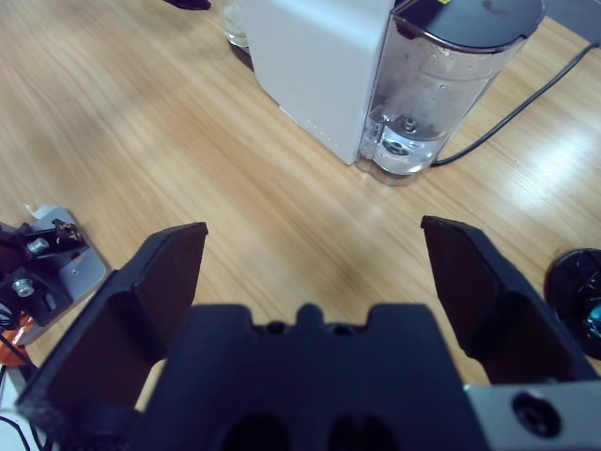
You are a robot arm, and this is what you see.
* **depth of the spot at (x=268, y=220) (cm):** 30.7
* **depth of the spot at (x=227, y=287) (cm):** 28.3
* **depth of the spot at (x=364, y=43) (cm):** 19.3
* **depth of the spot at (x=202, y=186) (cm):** 32.2
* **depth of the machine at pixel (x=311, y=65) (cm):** 25.3
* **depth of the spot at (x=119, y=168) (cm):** 33.3
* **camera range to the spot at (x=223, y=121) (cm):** 35.3
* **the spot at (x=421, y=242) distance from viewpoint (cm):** 29.5
